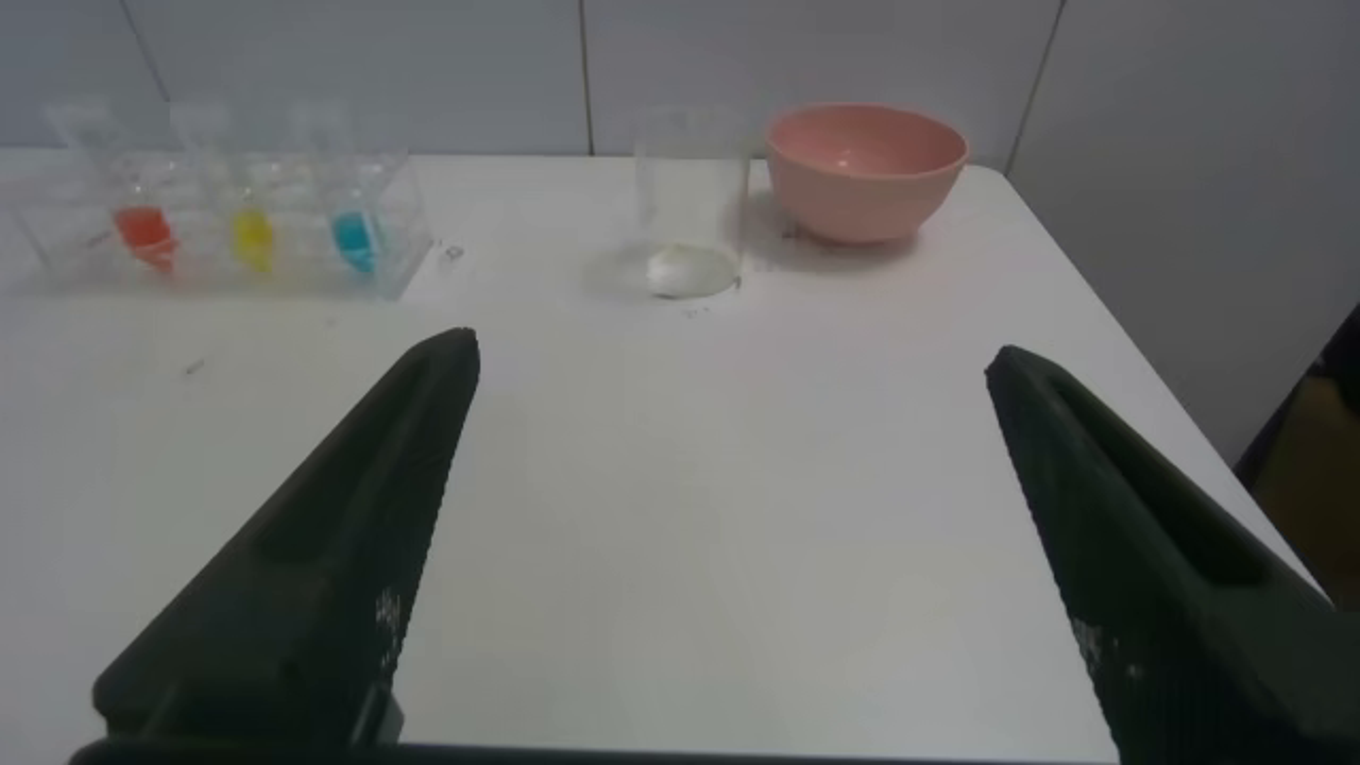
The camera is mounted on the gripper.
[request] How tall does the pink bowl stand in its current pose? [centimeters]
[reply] about 7.3 cm
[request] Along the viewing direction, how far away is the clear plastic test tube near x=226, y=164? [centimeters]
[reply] about 47.5 cm
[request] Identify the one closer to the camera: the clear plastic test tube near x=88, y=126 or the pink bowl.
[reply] the clear plastic test tube
